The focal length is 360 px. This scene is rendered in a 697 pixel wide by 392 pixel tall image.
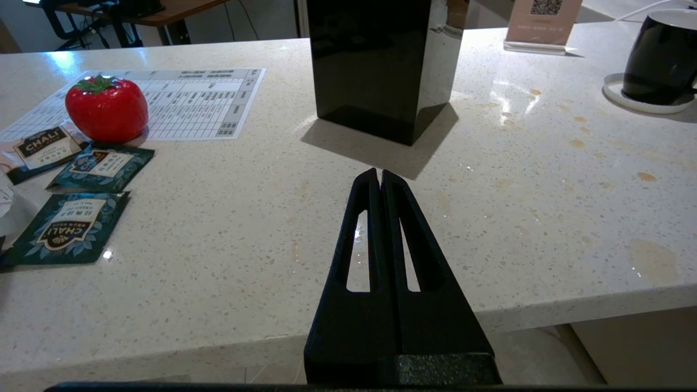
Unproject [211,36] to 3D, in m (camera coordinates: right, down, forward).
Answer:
(-0.596, -0.741, 1.544)

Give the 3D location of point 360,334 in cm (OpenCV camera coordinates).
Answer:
(0.3, 2.7, 7.5)

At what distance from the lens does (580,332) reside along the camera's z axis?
1020 millimetres

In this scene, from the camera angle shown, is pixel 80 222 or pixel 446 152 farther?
pixel 446 152

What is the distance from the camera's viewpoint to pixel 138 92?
0.418 meters

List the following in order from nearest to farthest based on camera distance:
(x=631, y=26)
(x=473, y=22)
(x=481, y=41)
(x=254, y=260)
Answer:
(x=254, y=260) < (x=481, y=41) < (x=631, y=26) < (x=473, y=22)

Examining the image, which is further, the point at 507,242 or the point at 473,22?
the point at 473,22

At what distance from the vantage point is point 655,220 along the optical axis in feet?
1.052

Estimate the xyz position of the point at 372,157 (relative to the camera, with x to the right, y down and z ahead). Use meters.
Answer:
(0.028, -0.054, 0.399)

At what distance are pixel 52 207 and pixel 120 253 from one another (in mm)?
109

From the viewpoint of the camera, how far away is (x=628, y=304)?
0.274 m

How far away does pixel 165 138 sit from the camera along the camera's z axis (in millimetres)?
435

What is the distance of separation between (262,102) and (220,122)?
7.1 cm

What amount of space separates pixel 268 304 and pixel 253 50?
0.535 meters

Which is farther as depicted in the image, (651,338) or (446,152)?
(651,338)

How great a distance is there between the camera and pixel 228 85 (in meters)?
0.542

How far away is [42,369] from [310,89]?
0.430 metres

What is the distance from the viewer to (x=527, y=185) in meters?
0.359

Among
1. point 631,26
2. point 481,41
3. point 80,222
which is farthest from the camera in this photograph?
point 631,26

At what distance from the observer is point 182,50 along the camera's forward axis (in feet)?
2.145

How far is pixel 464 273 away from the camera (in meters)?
0.282

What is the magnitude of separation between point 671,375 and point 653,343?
6.4cm

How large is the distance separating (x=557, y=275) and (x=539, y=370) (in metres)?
0.942
